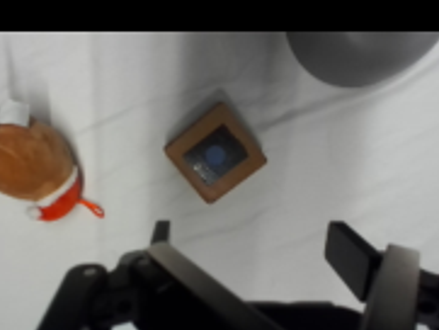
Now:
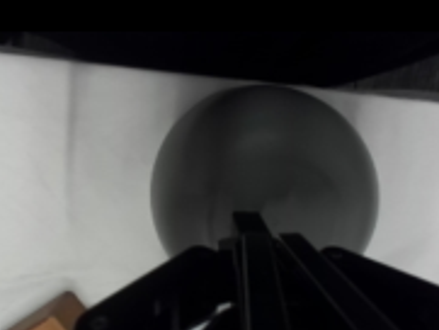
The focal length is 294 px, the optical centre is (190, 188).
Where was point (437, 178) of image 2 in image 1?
out of view
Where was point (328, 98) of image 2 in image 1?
out of view
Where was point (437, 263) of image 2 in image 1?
out of view
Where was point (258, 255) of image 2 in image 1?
on the gripper
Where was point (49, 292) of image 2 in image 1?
[205, 102]
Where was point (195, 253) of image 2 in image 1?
on the gripper
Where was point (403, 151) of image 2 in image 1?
out of view
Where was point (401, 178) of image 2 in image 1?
out of view
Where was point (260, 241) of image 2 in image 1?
on the gripper
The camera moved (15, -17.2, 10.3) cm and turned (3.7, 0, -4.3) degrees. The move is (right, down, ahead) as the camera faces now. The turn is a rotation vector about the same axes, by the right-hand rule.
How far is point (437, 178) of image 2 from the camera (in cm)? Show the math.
Match in image 1: out of view, so can't triangulate
Depth: about 23.3 cm
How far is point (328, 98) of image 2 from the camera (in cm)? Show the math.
Match in image 1: out of view, so can't triangulate
Depth: about 22.3 cm
